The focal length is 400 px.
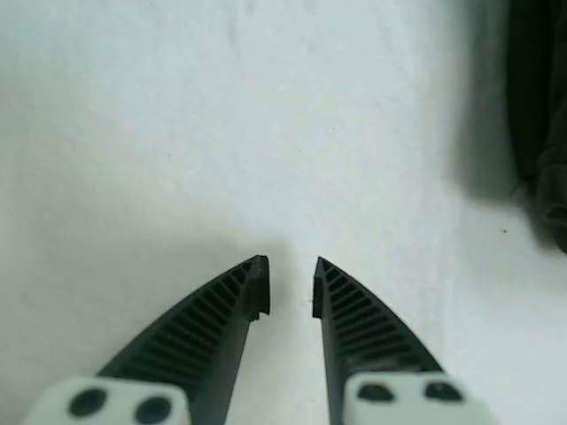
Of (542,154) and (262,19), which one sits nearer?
(542,154)

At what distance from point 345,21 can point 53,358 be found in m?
0.15

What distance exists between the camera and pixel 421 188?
0.14 metres

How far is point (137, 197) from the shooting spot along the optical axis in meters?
0.13

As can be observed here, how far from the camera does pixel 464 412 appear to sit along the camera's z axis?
6.9cm

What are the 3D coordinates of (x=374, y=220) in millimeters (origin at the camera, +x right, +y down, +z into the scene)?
(29, 3, 139)

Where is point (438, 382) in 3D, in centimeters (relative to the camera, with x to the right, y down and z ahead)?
(2.7, 3.2, 7.4)

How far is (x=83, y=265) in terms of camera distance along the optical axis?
129 millimetres

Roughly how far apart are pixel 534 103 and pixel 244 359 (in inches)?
5.04

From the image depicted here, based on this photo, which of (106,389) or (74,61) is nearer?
(106,389)

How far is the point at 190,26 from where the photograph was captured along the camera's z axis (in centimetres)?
13.8

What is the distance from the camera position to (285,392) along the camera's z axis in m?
0.13

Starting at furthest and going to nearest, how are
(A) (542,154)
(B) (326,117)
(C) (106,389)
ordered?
(B) (326,117)
(A) (542,154)
(C) (106,389)

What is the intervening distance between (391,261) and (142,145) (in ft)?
0.30

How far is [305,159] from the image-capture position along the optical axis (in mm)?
138

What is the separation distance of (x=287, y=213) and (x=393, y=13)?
8.3cm

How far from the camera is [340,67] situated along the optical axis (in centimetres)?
14.2

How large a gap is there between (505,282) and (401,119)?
0.07 m

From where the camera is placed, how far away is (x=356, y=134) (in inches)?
5.54

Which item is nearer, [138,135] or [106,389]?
[106,389]

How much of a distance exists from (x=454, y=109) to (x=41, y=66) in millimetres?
142

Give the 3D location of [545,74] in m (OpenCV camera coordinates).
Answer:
(0.082, -0.045, 0.129)

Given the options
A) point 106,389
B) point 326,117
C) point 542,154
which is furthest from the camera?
point 326,117
